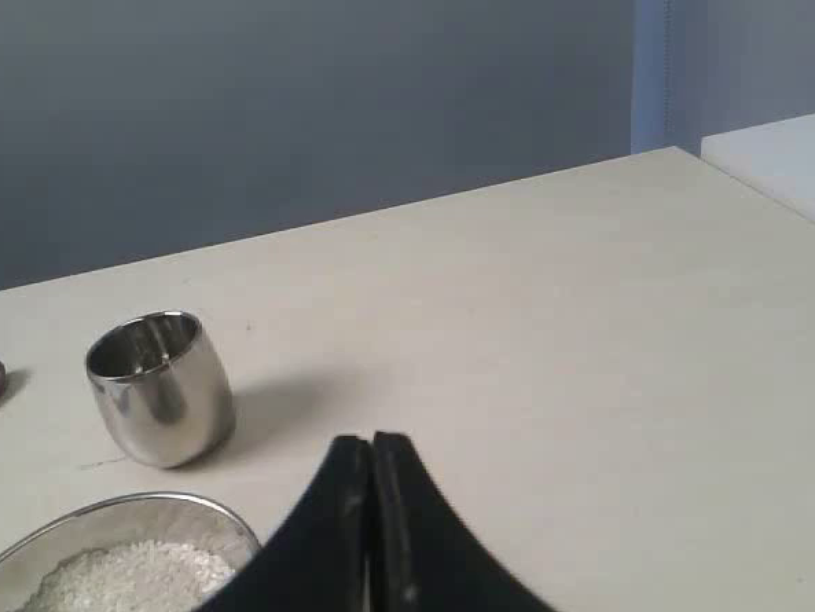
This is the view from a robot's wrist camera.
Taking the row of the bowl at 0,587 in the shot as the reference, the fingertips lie above it.
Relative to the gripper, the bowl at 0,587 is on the left.
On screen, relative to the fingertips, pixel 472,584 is lower.
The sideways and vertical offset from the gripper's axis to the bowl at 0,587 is 154 mm left and 138 mm down.
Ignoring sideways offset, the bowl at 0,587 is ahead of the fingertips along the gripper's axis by 124 mm.
